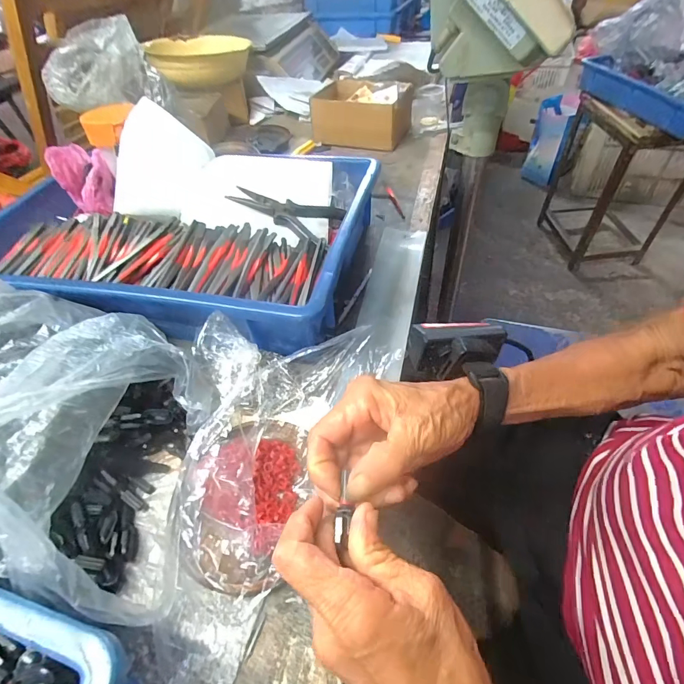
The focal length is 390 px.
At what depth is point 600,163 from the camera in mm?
1594

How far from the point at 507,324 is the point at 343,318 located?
0.80m

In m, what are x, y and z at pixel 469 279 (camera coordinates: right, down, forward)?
(0.438, -0.213, 1.341)

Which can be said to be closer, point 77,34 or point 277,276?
point 277,276

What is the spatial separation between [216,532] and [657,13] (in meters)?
1.62

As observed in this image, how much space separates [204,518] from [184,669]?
3.16 inches

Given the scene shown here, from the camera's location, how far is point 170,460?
313mm

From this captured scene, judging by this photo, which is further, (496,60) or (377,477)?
(496,60)

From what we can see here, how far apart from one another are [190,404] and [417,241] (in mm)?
321

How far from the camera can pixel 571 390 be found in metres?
0.29

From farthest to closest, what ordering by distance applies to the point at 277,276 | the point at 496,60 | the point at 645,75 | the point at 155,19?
the point at 645,75 → the point at 155,19 → the point at 496,60 → the point at 277,276

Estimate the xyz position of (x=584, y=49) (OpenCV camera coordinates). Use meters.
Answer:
(1.025, -1.234, 1.651)

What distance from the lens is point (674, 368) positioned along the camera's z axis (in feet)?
0.97

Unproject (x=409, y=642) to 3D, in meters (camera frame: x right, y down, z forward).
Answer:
(0.027, 0.122, 0.159)

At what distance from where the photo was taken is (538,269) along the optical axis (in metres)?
1.39

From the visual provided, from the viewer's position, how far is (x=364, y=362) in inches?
12.53

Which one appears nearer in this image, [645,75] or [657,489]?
[657,489]

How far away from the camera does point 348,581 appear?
0.17 metres

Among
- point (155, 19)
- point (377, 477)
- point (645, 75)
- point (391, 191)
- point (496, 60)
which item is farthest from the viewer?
point (645, 75)

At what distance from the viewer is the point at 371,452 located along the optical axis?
0.722 ft

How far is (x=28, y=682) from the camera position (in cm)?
19.8

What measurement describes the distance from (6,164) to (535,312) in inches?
94.24

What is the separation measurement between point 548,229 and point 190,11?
1341 millimetres
